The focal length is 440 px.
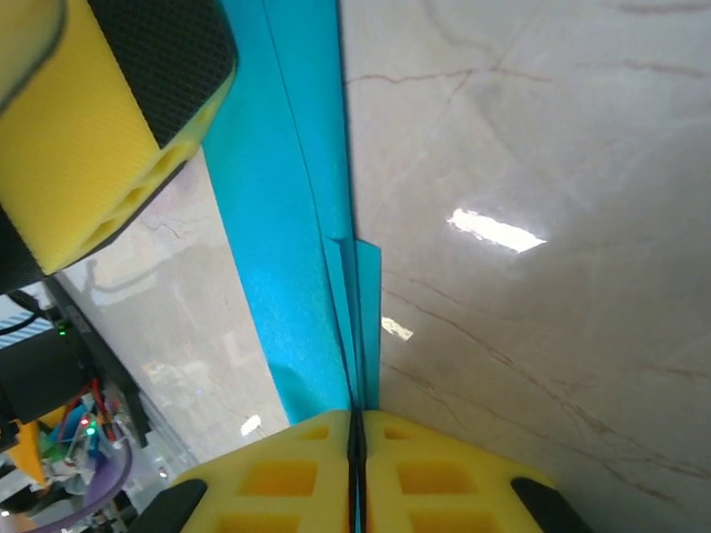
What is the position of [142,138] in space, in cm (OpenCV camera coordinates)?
(-3.8, -2.4, 7.8)

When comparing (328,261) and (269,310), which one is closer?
(328,261)

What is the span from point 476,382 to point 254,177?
2.19 inches

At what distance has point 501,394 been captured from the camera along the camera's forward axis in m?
0.06

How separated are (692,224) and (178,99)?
0.249ft

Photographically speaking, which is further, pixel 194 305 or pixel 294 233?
pixel 194 305

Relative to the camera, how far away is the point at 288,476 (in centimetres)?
7.1

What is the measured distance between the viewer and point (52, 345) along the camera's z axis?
338 millimetres

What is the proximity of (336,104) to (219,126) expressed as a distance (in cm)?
3.5

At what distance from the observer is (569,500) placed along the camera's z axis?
6.1cm

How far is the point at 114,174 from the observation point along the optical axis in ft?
0.27

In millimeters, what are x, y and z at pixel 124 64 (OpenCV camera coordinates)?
(-38, -35, 74)

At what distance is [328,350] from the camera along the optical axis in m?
0.09

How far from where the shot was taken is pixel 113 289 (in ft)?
0.76

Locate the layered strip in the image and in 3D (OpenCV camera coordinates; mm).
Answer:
[290, 222], at (-11, -9, 83)

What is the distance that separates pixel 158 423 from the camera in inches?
11.39

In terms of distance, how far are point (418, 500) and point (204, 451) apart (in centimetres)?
19.2

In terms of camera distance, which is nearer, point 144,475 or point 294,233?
point 294,233
